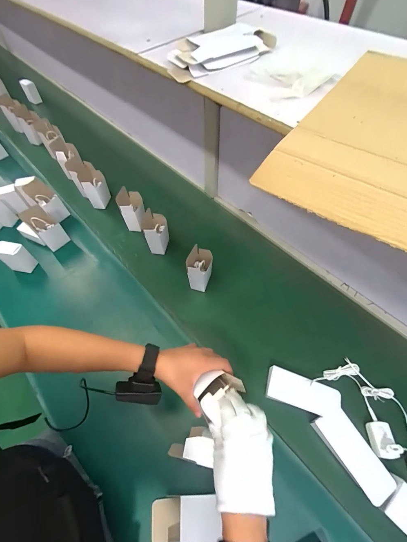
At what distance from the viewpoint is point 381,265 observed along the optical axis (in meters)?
0.71

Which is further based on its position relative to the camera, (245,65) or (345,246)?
(345,246)

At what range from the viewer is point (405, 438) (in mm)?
516

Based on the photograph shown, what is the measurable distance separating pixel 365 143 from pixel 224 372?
39.5 cm

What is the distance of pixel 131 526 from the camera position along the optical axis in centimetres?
46.1

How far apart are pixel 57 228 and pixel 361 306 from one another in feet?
2.98

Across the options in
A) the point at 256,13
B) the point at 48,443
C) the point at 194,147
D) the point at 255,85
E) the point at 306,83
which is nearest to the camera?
the point at 306,83

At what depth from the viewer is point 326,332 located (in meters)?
0.73

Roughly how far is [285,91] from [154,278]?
1.878 feet

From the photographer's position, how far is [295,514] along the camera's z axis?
0.47 m

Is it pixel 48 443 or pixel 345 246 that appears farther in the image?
pixel 345 246

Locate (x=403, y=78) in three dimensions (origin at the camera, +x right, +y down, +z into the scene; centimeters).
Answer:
(30.7, -29.7, 38.7)

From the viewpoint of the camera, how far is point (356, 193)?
0.882 feet

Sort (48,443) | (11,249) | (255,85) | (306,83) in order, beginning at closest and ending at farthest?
(306,83), (255,85), (48,443), (11,249)

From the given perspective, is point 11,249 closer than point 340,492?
No

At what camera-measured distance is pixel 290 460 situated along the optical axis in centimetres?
52.4

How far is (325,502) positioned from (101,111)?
1786 millimetres

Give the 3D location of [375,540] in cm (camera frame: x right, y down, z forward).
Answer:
(29.5, 46.3, 43.9)

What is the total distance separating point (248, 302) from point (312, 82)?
56.6cm

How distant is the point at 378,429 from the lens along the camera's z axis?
519 millimetres

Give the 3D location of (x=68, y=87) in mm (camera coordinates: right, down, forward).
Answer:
(-749, -1014, 1358)

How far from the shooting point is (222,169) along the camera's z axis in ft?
2.65

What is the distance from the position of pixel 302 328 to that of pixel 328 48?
0.67m
